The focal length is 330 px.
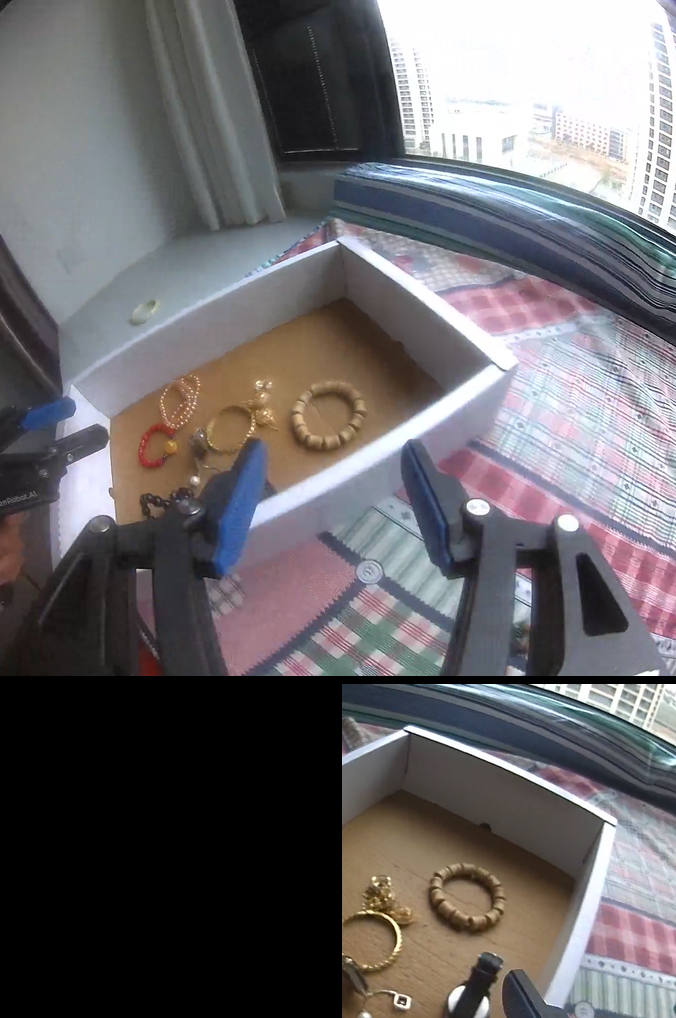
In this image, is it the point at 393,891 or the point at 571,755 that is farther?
the point at 571,755

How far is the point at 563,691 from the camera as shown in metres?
0.75

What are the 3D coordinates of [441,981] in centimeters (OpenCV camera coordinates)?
(-5.6, 11.7, 27.5)

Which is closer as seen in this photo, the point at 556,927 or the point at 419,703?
the point at 556,927

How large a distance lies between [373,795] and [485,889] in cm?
19.8

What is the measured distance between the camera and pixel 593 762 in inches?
26.42

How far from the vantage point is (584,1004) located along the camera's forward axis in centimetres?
30.8

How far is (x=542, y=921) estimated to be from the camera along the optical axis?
0.37 meters

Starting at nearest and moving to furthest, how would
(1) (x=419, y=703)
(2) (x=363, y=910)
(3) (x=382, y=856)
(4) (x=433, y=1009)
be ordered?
(4) (x=433, y=1009) < (2) (x=363, y=910) < (3) (x=382, y=856) < (1) (x=419, y=703)

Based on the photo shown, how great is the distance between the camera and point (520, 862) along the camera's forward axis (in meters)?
0.43

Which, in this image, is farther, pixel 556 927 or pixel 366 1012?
pixel 556 927

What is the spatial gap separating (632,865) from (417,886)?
35.4cm

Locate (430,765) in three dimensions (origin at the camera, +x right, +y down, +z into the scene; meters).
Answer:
(-0.104, -0.120, 0.440)

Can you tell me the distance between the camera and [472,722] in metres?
0.64

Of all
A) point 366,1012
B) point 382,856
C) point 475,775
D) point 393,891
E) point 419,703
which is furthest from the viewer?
point 419,703

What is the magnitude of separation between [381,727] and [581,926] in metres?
0.54

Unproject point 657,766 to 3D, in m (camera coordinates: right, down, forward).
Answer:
(0.345, -0.190, 0.674)

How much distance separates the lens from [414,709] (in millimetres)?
620

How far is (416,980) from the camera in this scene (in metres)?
0.27

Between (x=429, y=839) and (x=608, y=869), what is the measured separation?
0.27 meters

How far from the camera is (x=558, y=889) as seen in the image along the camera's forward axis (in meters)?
0.41

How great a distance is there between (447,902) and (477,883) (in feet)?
0.19

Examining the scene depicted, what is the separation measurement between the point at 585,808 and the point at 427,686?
423 millimetres
